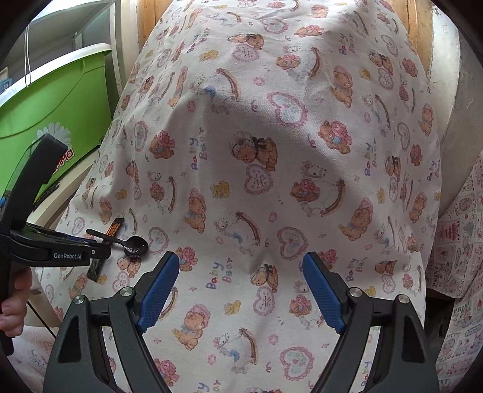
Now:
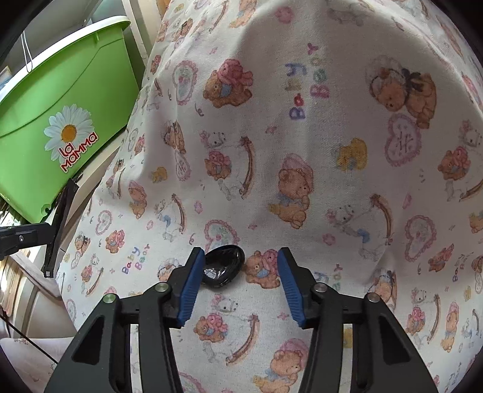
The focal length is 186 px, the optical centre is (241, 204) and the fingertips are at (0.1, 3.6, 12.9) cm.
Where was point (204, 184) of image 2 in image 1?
[149, 203]
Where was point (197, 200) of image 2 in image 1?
[145, 213]
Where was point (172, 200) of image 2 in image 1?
[129, 213]
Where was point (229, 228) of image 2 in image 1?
[163, 232]
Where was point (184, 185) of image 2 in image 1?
[137, 203]
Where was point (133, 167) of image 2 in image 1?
[104, 187]
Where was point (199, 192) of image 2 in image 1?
[146, 208]
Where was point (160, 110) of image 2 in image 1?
[125, 149]
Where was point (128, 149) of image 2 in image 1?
[99, 170]
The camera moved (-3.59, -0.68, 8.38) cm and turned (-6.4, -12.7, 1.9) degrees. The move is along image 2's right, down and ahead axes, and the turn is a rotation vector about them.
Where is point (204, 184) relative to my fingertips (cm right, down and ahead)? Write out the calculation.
Match in image 1: (149, 203)
Lens distortion: small
With the camera's turn undone = (149, 203) rotated by (6.4, 12.7, -1.9) degrees = (195, 185)
Shift in x = 195 - 204 = -9 px, too small to triangulate
Depth: about 14.8 cm
Right of the camera = (x - centre x) * depth / focal length = (204 - 241) * 14.8 / 186 = -2.9 cm
Down from the camera = (y - centre y) * depth / focal length = (184 - 204) * 14.8 / 186 = -1.6 cm
Offset = (right, down, depth) - fingertips = (-2.9, -1.6, 14.8) - (0.1, 3.6, 12.9) = (-3.0, -5.2, 1.9) cm
Between the fingers? no
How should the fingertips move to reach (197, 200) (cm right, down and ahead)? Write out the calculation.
Match in image 1: (145, 213)
Lens distortion: too large to triangulate
Depth: about 15.8 cm
Right of the camera = (x - centre x) * depth / focal length = (197 - 241) * 15.8 / 186 = -3.7 cm
Down from the camera = (y - centre y) * depth / focal length = (200 - 204) * 15.8 / 186 = -0.3 cm
Offset = (right, down, depth) - fingertips = (-3.7, -0.3, 15.8) - (0.1, 3.6, 12.9) = (-3.8, -3.9, 2.9) cm
Between the fingers? no
